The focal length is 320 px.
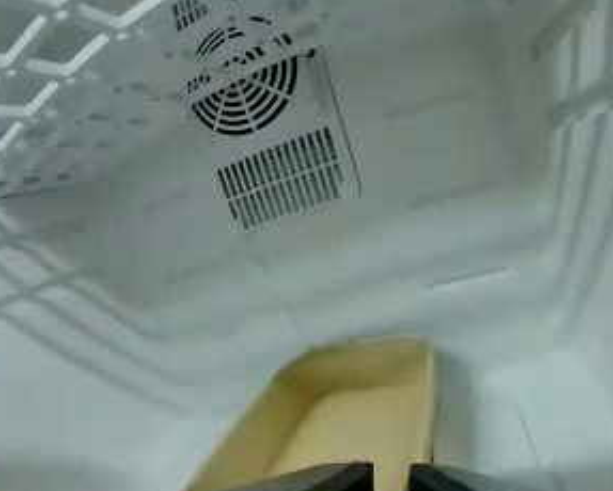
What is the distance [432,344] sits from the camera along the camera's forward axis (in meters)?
0.221

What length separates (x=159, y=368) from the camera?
0.977 ft

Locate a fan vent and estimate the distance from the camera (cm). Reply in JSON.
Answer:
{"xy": [250, 86], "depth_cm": 22.3}

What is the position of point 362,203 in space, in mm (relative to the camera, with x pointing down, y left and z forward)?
(-29, -37, 221)

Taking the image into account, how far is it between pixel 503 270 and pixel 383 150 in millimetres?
115

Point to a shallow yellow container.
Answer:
(323,442)

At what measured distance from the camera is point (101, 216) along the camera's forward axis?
29.0 centimetres

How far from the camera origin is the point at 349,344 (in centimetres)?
24.0

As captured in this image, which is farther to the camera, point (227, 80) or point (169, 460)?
point (169, 460)

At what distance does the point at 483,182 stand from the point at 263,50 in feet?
0.571

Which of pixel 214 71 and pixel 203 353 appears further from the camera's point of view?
pixel 203 353

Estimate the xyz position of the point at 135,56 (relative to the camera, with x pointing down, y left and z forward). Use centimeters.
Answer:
(-16.1, 14.8, 25.9)

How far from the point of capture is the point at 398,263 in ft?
0.721

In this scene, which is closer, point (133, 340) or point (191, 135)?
point (191, 135)

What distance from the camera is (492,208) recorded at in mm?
190

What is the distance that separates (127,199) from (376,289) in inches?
8.93

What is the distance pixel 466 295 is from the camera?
206mm

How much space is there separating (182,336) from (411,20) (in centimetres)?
30.8

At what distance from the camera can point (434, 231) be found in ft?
0.679
